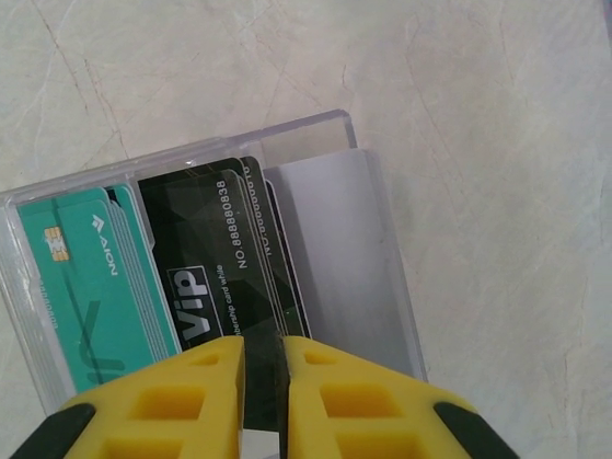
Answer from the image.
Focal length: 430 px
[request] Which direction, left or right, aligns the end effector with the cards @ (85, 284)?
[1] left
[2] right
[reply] [1] left
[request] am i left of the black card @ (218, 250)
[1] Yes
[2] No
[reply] [2] No
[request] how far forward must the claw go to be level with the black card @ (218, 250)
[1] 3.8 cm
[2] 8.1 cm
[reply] [1] 3.8 cm
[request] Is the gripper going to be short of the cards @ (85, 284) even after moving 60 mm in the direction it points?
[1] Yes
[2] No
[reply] [2] No
